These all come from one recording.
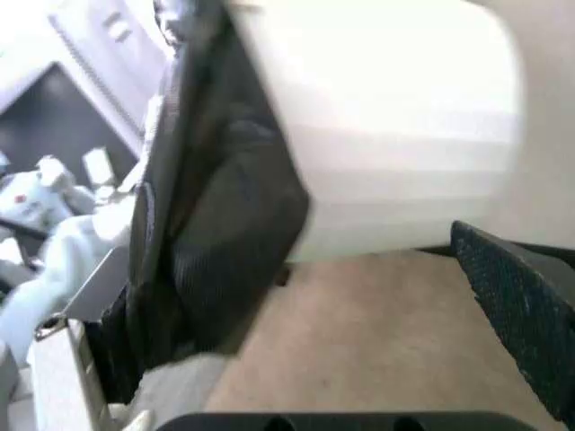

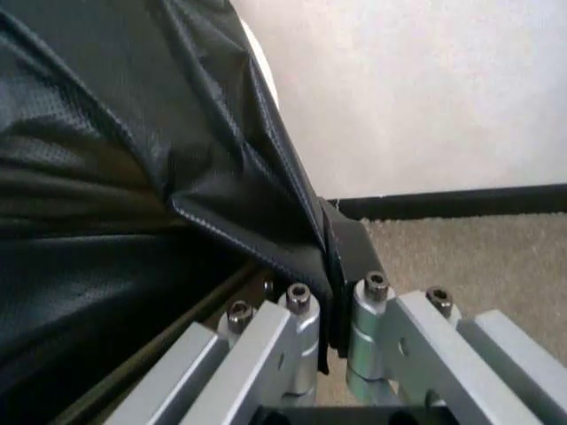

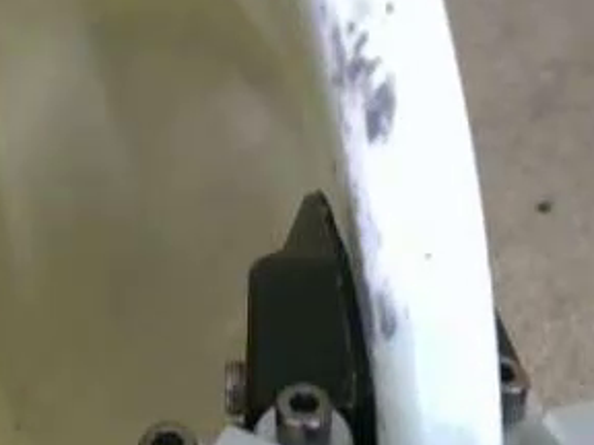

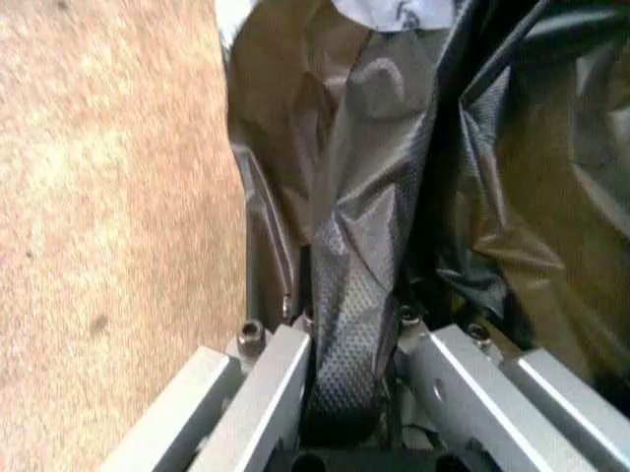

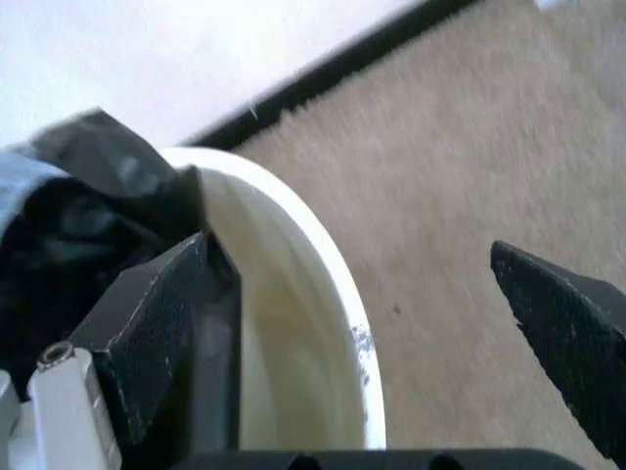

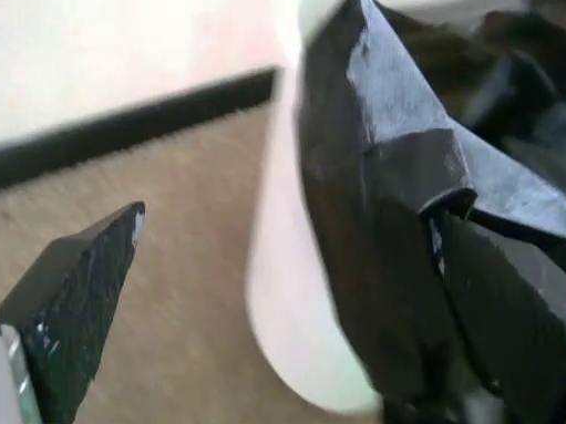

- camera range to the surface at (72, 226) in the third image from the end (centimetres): 33.4
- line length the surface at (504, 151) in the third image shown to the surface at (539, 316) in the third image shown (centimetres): 7.7
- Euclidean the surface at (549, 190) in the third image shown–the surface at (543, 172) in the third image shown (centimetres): 0.9
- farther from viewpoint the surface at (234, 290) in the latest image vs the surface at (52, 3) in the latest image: surface at (234, 290) in the latest image
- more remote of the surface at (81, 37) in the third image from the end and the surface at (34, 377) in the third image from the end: surface at (81, 37) in the third image from the end
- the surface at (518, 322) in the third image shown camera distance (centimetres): 41.1
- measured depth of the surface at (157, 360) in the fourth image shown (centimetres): 32.4
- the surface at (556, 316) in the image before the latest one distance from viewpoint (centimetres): 8.5
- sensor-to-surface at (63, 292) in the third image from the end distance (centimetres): 32.4
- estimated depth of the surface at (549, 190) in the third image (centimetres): 40.7
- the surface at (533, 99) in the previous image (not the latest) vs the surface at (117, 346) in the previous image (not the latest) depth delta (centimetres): 39.5
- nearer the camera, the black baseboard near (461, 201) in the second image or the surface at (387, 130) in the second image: surface at (387, 130) in the second image
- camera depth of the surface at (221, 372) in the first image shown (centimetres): 92.2
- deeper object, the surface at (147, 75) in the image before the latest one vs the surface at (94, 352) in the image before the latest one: surface at (147, 75) in the image before the latest one
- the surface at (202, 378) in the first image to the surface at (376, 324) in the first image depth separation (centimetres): 32.0
